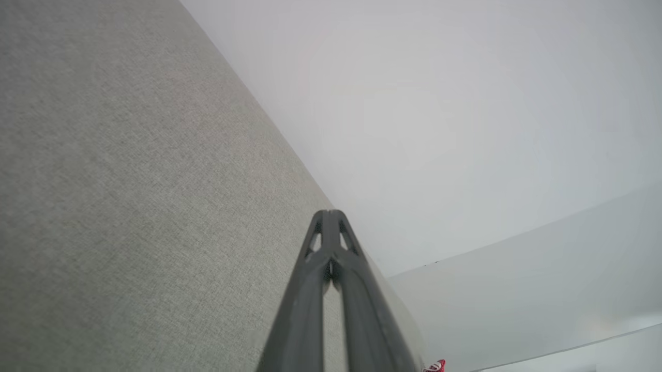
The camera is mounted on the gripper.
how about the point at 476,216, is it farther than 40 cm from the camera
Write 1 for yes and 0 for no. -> 1
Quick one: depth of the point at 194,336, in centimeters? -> 17.1 cm
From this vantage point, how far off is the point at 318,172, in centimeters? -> 68.9 cm
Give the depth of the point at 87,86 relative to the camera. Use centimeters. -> 17.7 cm
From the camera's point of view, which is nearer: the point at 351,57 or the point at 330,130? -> the point at 351,57
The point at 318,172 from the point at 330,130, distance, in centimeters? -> 12.3 cm
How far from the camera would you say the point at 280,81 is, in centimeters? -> 57.5 cm
